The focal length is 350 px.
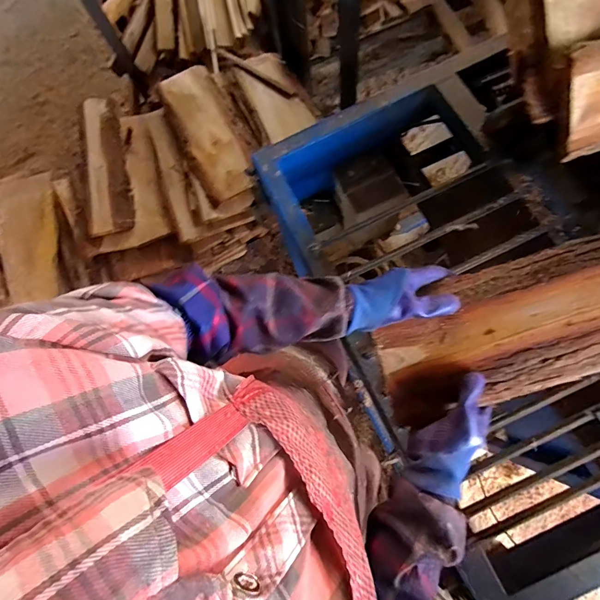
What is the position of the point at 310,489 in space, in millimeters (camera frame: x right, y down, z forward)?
(8, 132, 247)

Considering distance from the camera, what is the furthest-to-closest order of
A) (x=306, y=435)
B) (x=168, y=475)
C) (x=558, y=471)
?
(x=558, y=471), (x=306, y=435), (x=168, y=475)

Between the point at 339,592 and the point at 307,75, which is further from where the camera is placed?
the point at 307,75

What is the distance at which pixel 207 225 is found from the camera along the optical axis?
1.049 m

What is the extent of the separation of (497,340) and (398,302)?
137 mm

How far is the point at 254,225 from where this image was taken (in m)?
1.143

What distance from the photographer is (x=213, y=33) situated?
4.642 ft

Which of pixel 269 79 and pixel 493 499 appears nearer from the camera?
pixel 493 499

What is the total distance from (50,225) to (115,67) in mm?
814

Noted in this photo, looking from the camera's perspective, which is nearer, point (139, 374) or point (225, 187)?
point (139, 374)

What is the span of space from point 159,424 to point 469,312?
400 millimetres

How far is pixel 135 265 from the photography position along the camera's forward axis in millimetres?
1124

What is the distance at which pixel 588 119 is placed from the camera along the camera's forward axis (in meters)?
0.459

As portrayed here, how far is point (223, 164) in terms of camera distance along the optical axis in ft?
3.474

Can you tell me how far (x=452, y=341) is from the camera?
1.491 feet

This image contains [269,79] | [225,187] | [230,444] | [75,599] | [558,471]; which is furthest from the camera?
[269,79]

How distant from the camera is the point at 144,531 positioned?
12.8 centimetres

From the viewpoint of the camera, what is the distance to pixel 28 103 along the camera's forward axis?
2047 mm

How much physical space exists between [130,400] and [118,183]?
1118mm

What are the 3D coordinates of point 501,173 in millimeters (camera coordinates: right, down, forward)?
(379, -237, 667)

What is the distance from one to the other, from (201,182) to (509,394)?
0.946 metres

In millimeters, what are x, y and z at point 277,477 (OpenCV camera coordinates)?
(-15, 119, 238)

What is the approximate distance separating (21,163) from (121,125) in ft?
4.103
